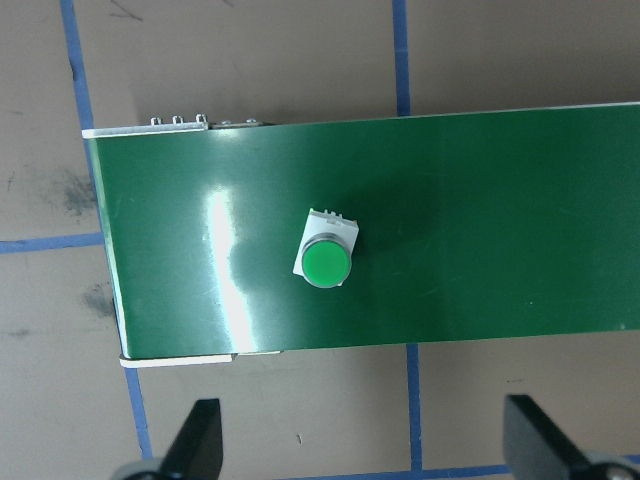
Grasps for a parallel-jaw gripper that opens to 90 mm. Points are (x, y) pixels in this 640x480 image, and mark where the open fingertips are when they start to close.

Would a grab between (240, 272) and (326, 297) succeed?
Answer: No

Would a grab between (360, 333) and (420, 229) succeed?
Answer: No

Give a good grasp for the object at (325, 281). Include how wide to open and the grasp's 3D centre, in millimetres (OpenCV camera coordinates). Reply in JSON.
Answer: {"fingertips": [[267, 238], [384, 255]], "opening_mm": 74, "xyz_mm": [0, 6, 290]}

